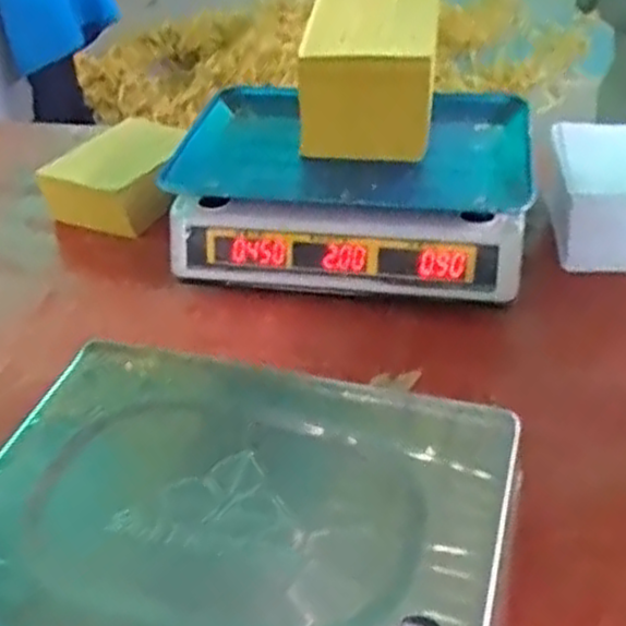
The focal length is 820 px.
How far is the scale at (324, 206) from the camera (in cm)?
82.7
